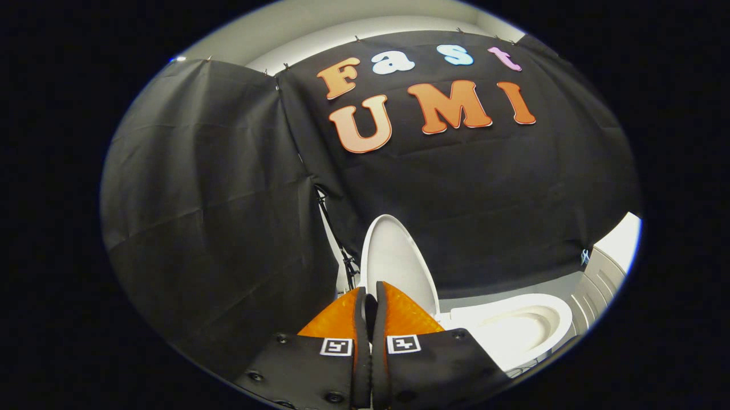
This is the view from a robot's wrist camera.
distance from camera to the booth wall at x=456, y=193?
The camera is 90.7 centimeters from the booth wall at x=456, y=193.

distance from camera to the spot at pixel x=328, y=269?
The camera is 105.9 centimeters from the spot at pixel x=328, y=269.

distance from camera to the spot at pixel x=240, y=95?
The camera is 64.0 centimeters from the spot at pixel x=240, y=95.

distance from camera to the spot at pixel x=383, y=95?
The camera is 83.4 centimeters from the spot at pixel x=383, y=95.

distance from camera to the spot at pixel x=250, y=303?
The camera is 57.0 centimeters from the spot at pixel x=250, y=303.

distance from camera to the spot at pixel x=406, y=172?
The camera is 95.8 centimeters from the spot at pixel x=406, y=172.

